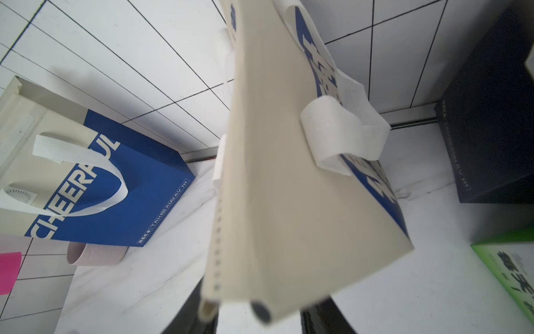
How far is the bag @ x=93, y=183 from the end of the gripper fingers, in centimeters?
The separation between the fingertips and the bag @ x=93, y=183 measures 33.8 centimeters.
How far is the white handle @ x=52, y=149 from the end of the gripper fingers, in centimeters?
The separation between the fingertips and the white handle @ x=52, y=149 measures 33.1 centimeters.
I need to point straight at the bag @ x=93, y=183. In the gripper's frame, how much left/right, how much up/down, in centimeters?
Aligning the claw with the bag @ x=93, y=183 in the end effector's frame takes 27.0 centimeters to the left and 6.9 centimeters down.
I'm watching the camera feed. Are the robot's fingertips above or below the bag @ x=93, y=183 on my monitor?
The robot's fingertips appear below the bag @ x=93, y=183 in the photo.
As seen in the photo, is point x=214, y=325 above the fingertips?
No.
